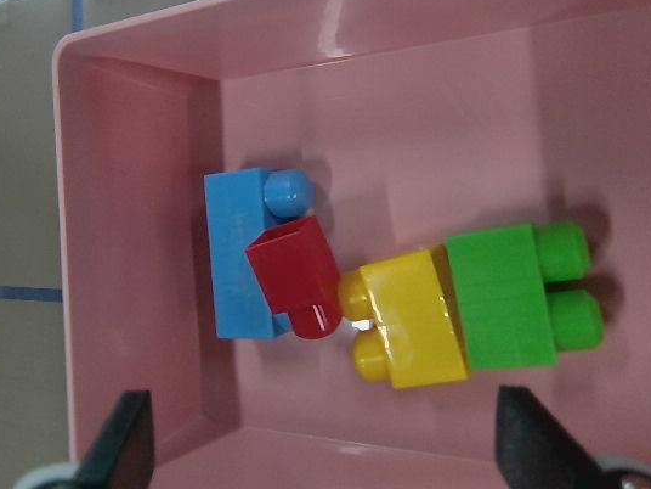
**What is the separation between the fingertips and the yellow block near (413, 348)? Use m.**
0.125m

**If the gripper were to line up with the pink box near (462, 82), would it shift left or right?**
Right

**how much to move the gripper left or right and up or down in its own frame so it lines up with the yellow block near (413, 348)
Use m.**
Right by 0.053m and down by 0.028m

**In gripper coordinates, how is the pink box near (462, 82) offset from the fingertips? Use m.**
Right by 0.083m, up by 0.102m and forward by 0.146m

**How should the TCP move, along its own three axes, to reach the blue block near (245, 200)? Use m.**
Left by 0.031m, up by 0.039m and forward by 0.160m

